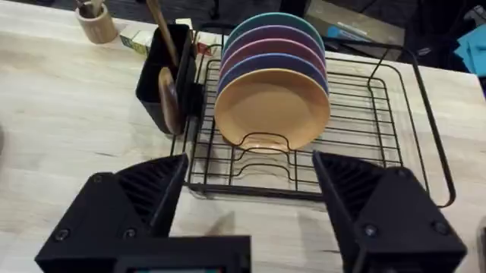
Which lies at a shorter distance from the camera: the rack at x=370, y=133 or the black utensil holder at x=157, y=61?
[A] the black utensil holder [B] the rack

[A] the black utensil holder

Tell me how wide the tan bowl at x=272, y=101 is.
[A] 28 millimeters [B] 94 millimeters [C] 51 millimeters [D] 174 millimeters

[D] 174 millimeters

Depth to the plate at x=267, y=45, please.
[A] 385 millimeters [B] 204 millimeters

[A] 385 millimeters

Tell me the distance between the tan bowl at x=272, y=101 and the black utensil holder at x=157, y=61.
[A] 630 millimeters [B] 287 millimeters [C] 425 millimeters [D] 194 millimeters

[D] 194 millimeters

